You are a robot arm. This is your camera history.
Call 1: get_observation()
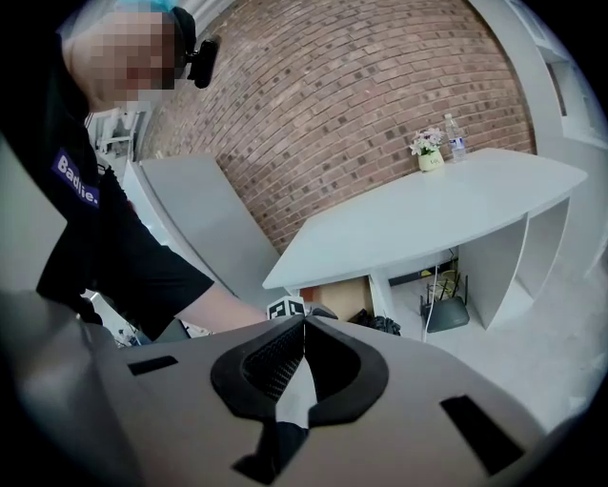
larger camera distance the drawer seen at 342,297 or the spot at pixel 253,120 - the spot at pixel 253,120
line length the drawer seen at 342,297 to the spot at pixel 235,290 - 529 millimeters
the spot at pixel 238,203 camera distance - 922 millimeters
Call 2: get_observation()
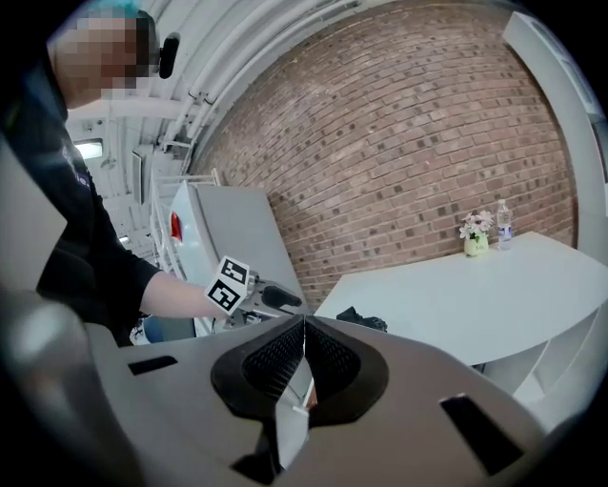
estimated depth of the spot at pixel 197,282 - 723 millimeters
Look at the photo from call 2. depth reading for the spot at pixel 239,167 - 1169 millimeters
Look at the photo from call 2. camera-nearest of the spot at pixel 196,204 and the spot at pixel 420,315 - the spot at pixel 420,315
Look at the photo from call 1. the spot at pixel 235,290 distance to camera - 692 millimeters
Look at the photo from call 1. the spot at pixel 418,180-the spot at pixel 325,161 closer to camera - the spot at pixel 418,180
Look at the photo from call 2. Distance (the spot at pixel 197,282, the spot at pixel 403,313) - 1009 millimeters
